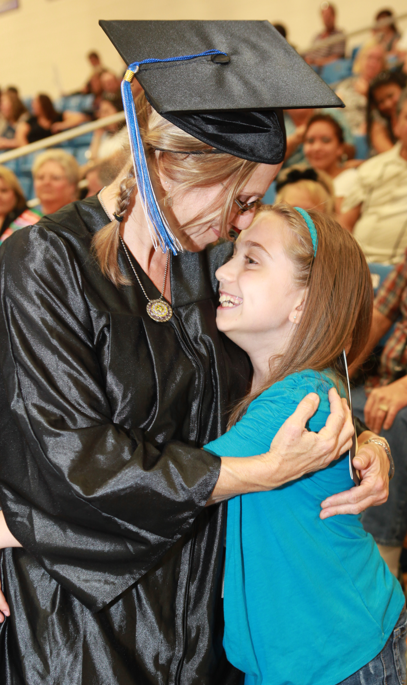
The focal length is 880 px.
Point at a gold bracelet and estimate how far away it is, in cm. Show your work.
Position in the image: (386, 449)
Edge pixels: (375, 437), (394, 472)
Apparent span = sqrt((394 - 375)**2 + (472 - 437)**2) = 40 px
True span ~ 6.1 cm
Depth = focal length * true span / apparent span = 880 * 6.1 / 40 = 134.2 cm
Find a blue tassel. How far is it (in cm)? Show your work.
Position in the image: (140, 161)
Edge pixels: (144, 59), (155, 248)
Apparent span = sqrt((155 - 144)**2 + (248 - 59)**2) = 189 px
True span ~ 25.2 cm
Depth = focal length * true span / apparent span = 880 * 25.2 / 189 = 117.3 cm
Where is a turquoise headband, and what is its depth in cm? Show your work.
Position in the image: (309, 227)
Edge pixels: (300, 207), (316, 254)
Apparent span = sqrt((316 - 300)**2 + (254 - 207)**2) = 50 px
True span ~ 7.4 cm
Depth = focal length * true span / apparent span = 880 * 7.4 / 50 = 130.2 cm
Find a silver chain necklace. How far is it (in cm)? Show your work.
Position in the image: (152, 305)
Edge pixels: (100, 190), (167, 321)
Apparent span = sqrt((167 - 100)**2 + (321 - 190)**2) = 147 px
True span ~ 20.6 cm
Depth = focal length * true span / apparent span = 880 * 20.6 / 147 = 123.3 cm
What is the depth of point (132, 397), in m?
1.162
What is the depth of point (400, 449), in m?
1.882
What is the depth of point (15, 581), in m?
1.163
